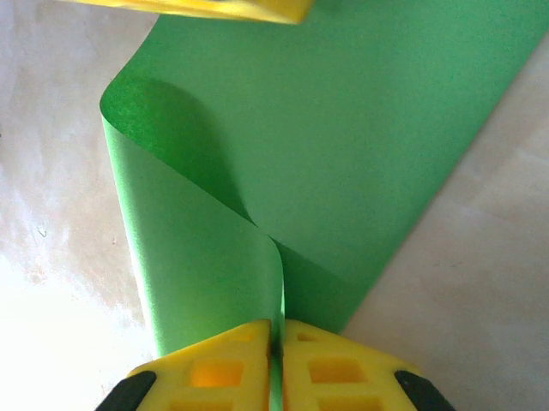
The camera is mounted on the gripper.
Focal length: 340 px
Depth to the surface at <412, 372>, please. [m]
That's 0.063 metres.

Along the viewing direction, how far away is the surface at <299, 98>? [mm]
About 86 millimetres from the camera.

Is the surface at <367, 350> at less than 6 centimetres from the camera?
no

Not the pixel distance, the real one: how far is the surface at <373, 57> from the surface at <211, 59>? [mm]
My estimate is 47 millimetres.

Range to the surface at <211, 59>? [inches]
That's 3.8 inches.

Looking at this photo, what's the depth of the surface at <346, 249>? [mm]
The depth is 84 millimetres.

